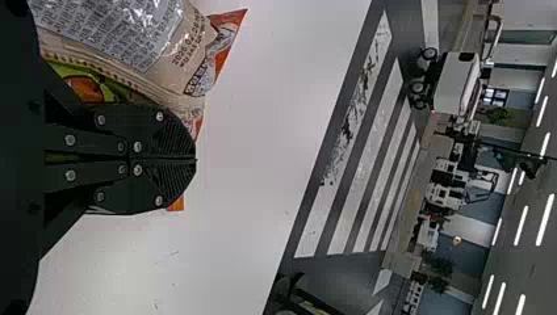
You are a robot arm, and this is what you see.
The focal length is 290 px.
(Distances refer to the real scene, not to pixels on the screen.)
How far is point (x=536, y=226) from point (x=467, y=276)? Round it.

Roughly 6.1 m

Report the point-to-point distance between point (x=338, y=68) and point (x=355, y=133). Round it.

Roughly 2.3 m

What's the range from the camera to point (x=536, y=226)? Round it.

Roughly 7.0 m

